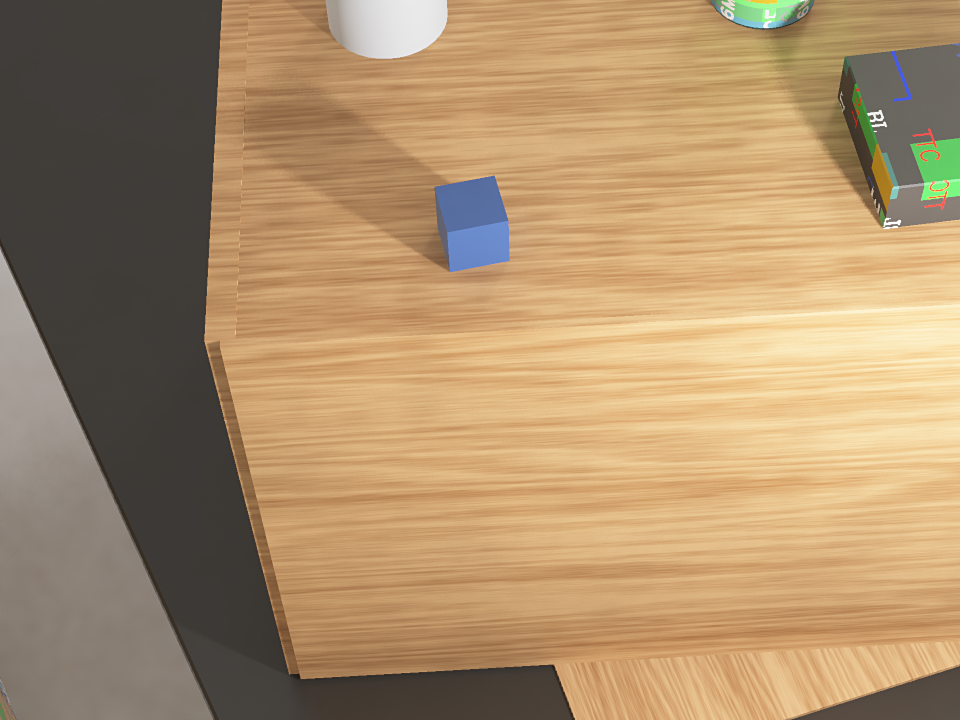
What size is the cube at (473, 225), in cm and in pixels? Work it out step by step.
True size ~ 3.8 cm
Edge pixels: (465, 181), (481, 265)
Size in the image = sqrt((481 - 465)**2 + (265 - 181)**2) = 86 px
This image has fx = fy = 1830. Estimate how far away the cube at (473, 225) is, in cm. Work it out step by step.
Depth = focal length * true size / size in the image = 1830 * 3.8 / 86 = 80.9 cm
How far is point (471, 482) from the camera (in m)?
0.896
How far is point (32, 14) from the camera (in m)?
1.399
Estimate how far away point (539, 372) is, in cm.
82.5
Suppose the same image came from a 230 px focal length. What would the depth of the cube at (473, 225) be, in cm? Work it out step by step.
Depth = focal length * true size / size in the image = 230 * 3.8 / 86 = 10.2 cm
